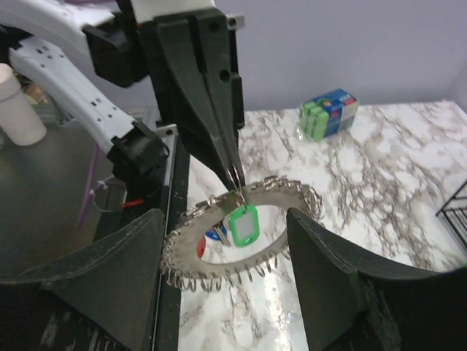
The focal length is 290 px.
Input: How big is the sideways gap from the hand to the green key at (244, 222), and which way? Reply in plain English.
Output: The lateral offset of the green key at (244, 222) from the gripper fingertips is 0.012 m right.
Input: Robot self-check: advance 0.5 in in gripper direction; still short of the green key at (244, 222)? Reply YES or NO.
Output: YES
